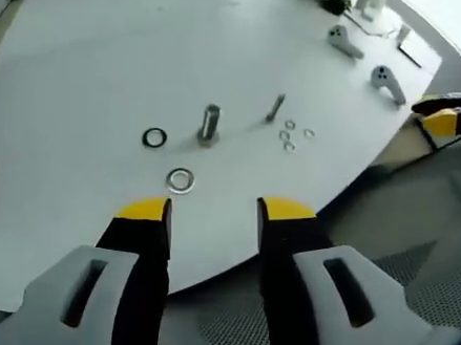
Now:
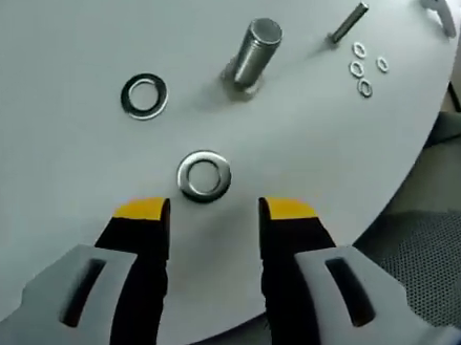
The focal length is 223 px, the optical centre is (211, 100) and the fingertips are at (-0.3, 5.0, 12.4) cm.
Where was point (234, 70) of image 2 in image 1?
[202, 130]
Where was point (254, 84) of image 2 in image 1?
[211, 138]
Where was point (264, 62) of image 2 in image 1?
[213, 127]
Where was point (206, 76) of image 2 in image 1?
[188, 132]
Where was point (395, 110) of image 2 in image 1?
[317, 162]
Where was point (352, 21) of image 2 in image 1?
[276, 106]
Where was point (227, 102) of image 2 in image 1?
[198, 147]
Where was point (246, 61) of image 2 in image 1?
[206, 125]
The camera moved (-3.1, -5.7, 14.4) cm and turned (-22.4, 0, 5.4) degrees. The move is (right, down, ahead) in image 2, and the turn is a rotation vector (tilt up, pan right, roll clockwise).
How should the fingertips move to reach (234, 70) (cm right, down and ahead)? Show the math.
In image 1: (202, 130)
Lens distortion: small
Without the rotation = (202, 130) rotated by (22.4, 0, -5.4) degrees = (200, 42)
Disparity in x = 200 - 234 = -34 px
Pixels from centre = 200 - 211 = -11 px
Depth = (focal length * move right - pixels from centre * move ahead) / disparity = (223 * (-3.1) - (-11) * 14.4) / (-34) = (-691.3 - (-158.4)) / (-34) = -532.9 / (-34) = 15.7 cm
Right of the camera = (x - centre x) * depth / focal length = (234 - 211) * 15.7 / 223 = 1.6 cm
Down from the camera = (y - centre y) * depth / focal length = (70 - 100) * 15.7 / 223 = -2.1 cm
From the fingertips = (right, down, depth) - fingertips = (1.6, -2.1, 15.7) - (-0.3, 5.0, 12.4) = (1.9, -7.1, 3.3) cm
Between the fingers? no
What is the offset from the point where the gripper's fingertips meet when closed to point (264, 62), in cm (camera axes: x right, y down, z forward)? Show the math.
In image 1: (213, 127)
Lens distortion: small
Without the rotation = (213, 127) rotated by (22.4, 0, -5.4) degrees = (211, 38)
Disparity in x = 211 - 264 = -53 px
Pixels from centre = 211 - 211 = 0 px
Depth = (focal length * move right - pixels from centre * move ahead) / disparity = (223 * (-3.1) - 0 * 14.4) / (-53) = (-691.3 - 0) / (-53) = -691.3 / (-53) = 13.0 cm
Right of the camera = (x - centre x) * depth / focal length = (264 - 211) * 13.0 / 223 = 3.1 cm
Down from the camera = (y - centre y) * depth / focal length = (62 - 100) * 13.0 / 223 = -2.2 cm
From the fingertips = (right, down, depth) - fingertips = (3.1, -2.2, 13.0) - (-0.3, 5.0, 12.4) = (3.4, -7.2, 0.6) cm
Between the fingers? no
